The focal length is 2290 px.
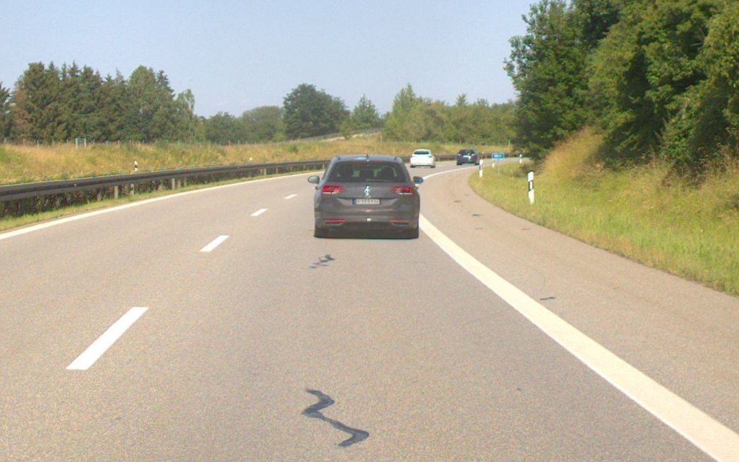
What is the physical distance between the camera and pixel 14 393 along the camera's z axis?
46.1 feet

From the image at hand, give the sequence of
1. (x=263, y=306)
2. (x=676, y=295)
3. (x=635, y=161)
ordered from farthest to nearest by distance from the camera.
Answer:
(x=635, y=161), (x=676, y=295), (x=263, y=306)

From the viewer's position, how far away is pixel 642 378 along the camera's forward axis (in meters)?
15.5

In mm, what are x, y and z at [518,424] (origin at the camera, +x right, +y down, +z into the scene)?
(830, 1068, 12839)

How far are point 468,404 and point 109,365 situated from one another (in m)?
3.20

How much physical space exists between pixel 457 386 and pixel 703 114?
4384 cm

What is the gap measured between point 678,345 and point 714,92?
40612mm

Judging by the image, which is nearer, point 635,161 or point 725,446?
point 725,446

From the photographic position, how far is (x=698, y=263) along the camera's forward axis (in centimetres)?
2890

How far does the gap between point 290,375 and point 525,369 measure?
170cm

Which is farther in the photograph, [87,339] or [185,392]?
[87,339]

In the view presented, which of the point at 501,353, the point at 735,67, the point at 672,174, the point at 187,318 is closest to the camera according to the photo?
the point at 501,353

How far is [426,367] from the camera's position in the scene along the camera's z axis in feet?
53.3

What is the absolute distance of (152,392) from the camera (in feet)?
46.7

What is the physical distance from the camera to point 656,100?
70949 mm

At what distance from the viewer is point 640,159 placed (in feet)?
236

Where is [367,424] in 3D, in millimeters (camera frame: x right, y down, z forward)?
(-8, 1068, 12753)

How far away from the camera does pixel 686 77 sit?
63.2m

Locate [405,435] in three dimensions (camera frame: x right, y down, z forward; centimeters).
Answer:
(19, 108, 1230)

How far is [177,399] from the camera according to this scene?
13.9 metres

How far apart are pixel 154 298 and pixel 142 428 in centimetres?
1059

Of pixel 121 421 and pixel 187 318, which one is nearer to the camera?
pixel 121 421

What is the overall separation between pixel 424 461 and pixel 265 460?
78cm
